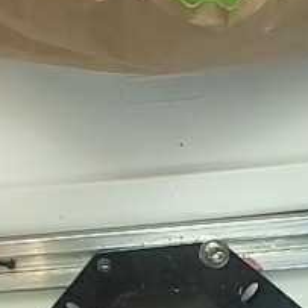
range the point at (210, 135) to the aluminium rail located at (254, 247) (inches) = 2.8
the aluminium rail located at (254, 247) camera depth (inches) = 11.6
the point at (70, 11) depth value (inches) = 6.8
